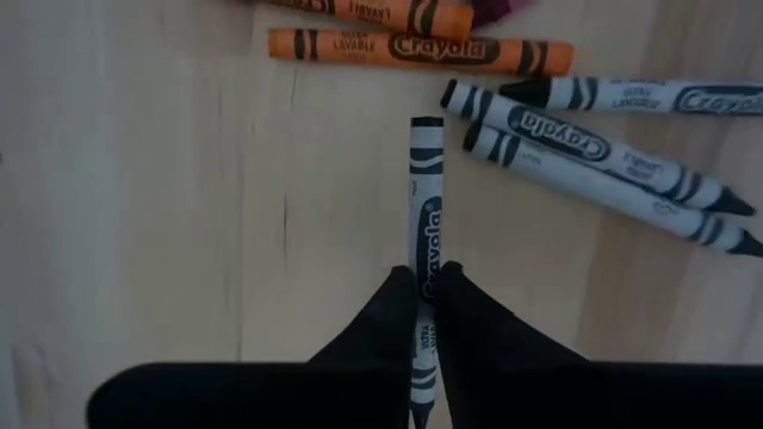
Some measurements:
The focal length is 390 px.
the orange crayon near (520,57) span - 83 mm
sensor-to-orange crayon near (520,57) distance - 102 mm
